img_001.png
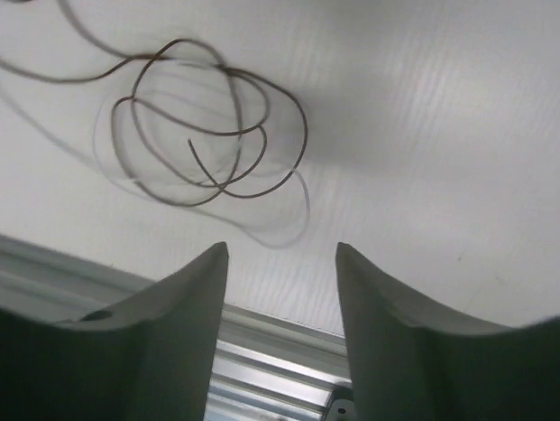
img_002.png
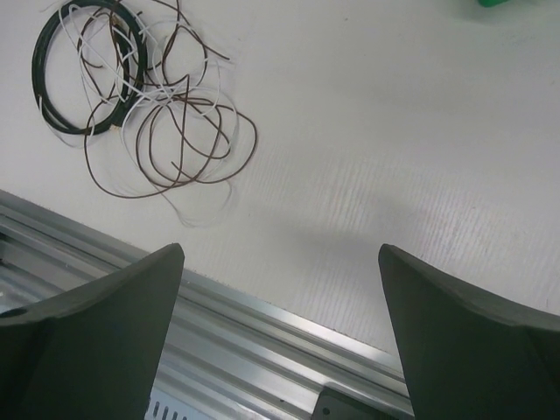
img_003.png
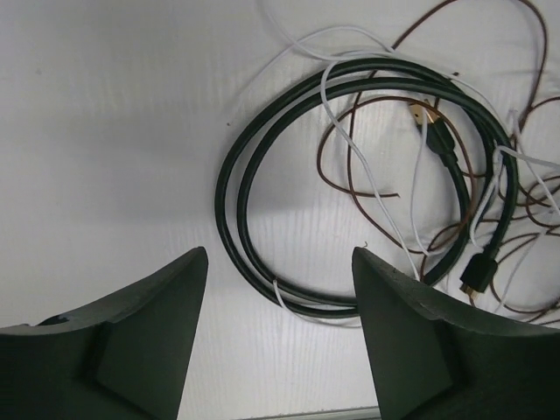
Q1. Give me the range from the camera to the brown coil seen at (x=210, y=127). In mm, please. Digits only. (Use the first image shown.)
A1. 213

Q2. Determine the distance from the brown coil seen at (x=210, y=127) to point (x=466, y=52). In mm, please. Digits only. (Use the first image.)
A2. 144

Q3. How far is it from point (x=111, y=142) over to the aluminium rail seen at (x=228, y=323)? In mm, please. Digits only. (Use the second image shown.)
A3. 224

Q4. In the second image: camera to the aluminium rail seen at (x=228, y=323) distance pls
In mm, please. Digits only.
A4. 326

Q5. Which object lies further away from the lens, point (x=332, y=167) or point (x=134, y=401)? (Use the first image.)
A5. point (x=332, y=167)

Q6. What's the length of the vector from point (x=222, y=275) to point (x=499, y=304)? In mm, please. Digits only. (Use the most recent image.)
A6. 188

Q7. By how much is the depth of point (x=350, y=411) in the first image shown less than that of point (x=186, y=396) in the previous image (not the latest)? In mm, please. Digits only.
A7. 57

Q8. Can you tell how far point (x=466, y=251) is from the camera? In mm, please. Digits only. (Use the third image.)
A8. 215

